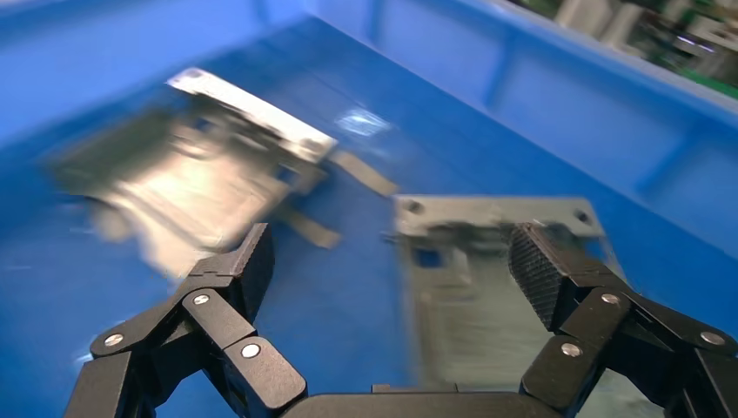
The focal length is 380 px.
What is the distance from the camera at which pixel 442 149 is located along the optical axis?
28.0 cm

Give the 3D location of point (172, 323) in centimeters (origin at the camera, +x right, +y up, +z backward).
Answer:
(-5.1, -2.8, -9.6)

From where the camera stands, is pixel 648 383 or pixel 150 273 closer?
pixel 648 383

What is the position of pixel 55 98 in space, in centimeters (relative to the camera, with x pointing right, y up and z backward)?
(-21.7, 7.8, -25.8)

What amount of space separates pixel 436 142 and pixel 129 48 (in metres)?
0.237

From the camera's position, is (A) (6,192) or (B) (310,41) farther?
(B) (310,41)

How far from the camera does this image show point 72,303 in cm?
19.7

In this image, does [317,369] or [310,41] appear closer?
[317,369]

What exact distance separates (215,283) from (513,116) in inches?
10.05

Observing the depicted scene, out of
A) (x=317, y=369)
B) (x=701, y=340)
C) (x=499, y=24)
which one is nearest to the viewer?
(x=701, y=340)

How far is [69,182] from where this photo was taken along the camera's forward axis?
233 millimetres

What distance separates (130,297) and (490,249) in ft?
0.665

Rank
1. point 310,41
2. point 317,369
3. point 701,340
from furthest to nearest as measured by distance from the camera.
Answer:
point 310,41, point 317,369, point 701,340

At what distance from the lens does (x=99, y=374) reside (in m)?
0.076

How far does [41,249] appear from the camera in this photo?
212mm

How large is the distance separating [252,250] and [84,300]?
13.9 centimetres

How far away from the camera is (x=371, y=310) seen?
21.1 cm

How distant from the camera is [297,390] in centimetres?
7.1

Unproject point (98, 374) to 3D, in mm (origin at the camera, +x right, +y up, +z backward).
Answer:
(-55, -33, -76)

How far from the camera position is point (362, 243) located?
0.233 meters

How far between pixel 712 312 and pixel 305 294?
0.798 feet

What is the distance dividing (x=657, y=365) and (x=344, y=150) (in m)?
0.219

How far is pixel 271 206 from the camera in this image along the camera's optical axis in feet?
0.741
